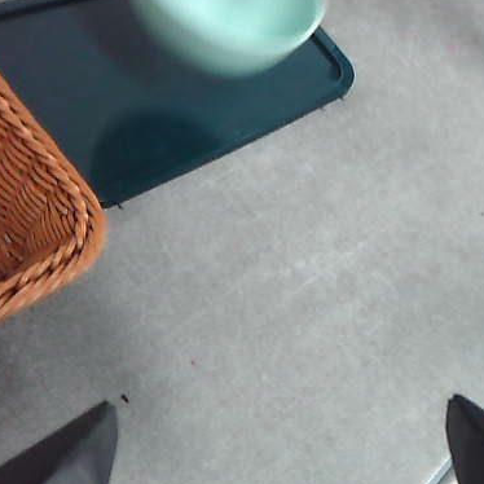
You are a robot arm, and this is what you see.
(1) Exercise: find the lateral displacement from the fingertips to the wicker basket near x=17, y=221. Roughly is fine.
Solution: Left: 15 cm.
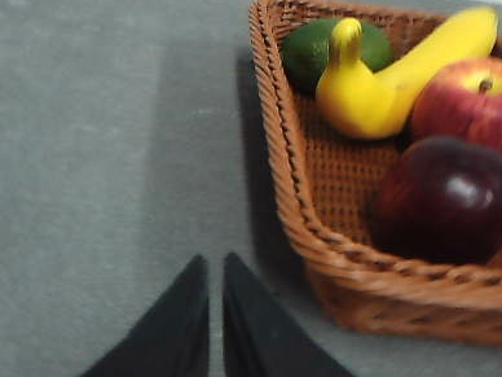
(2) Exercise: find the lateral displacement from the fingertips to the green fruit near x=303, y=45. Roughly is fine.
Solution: Right: 6 cm.
